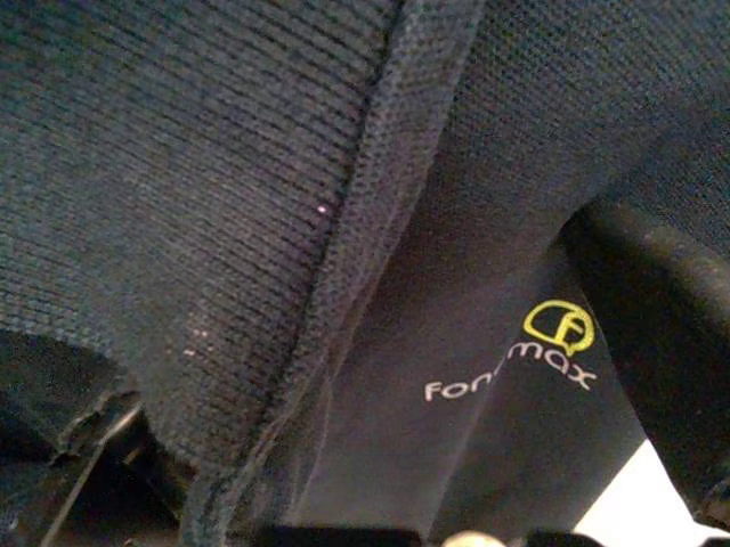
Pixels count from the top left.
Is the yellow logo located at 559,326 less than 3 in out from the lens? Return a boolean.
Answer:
false
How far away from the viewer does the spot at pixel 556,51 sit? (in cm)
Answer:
~6.8 cm
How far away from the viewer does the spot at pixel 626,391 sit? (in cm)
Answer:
~8.1 cm
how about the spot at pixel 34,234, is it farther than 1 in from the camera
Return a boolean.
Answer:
true
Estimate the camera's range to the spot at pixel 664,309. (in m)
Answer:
~0.072 m
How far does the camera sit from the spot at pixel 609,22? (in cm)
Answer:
~6.7 cm
